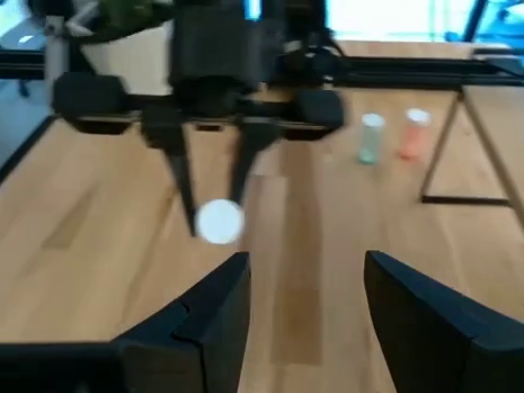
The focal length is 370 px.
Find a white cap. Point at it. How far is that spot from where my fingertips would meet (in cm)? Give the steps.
Where the fingertips would meet: at (314, 265), depth: about 10.9 cm
White cap: at (220, 215), depth: about 19.2 cm
Ahead = object depth - fingertip depth = 19.2 - 10.9 = 8.3 cm
Right of the fingertips: about -4.1 cm
Down from the fingertips: about -1.2 cm
Straight-line distance = sqrt(ahead^2 + right^2 + down^2) = sqrt(8.3^2 + (-4.1)^2 + (-1.2)^2) = 9.3 cm
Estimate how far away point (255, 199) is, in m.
0.435
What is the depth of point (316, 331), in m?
0.324
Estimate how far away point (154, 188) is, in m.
0.450
